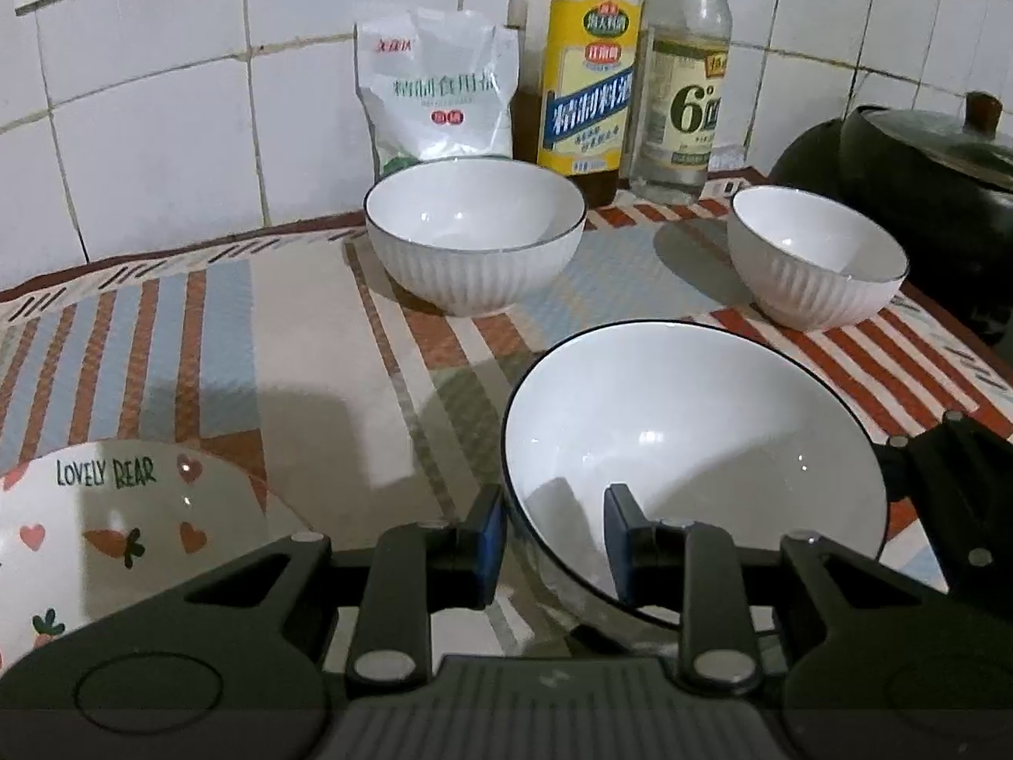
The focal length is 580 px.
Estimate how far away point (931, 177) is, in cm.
39.1
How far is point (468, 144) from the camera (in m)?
0.372
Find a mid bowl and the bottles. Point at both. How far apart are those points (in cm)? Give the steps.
Mid bowl: at (475, 234), depth ≈ 34.8 cm
Bottles: at (591, 78), depth ≈ 36.2 cm
Offset across the image ≈ 13.7 cm
Depth offset = 36.2 - 34.8 = 1.4 cm
Distance = √(offset across the image² + depth offset²) = √(13.7² + 1.4²) = 13.8 cm
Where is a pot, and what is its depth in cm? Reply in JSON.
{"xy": [956, 186], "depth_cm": 37.7}
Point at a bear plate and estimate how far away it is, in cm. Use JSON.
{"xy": [79, 543], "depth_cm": 14.9}
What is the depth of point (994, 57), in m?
0.621
